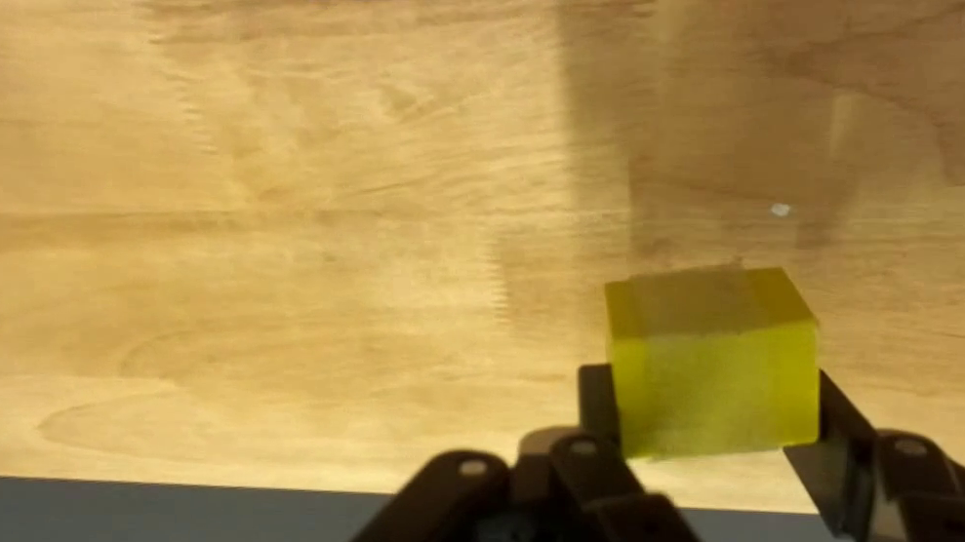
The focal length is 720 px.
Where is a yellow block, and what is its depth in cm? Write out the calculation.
Location: (722, 391)
Edges: (612, 368), (816, 355)
Size in pixels = √((816 − 612)² + (368 − 355)²) = 204 px
True size ≈ 4.1 cm
Distance = focal length × true size ÷ size in pixels = 720 × 4.1 ÷ 204 = 14.5 cm
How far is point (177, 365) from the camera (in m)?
0.28
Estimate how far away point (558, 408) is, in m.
0.28
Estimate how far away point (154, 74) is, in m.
0.20
